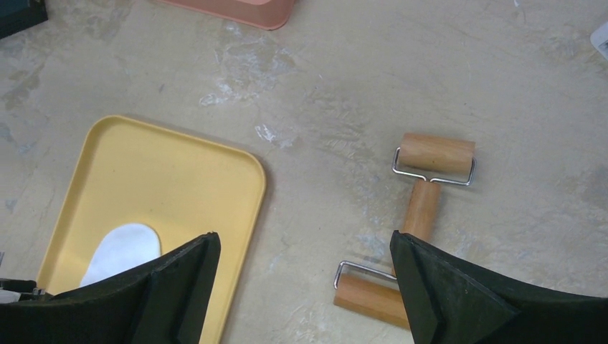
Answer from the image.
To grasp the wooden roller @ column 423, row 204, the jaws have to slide right.
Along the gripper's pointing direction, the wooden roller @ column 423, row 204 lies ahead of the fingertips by 3.4 in.
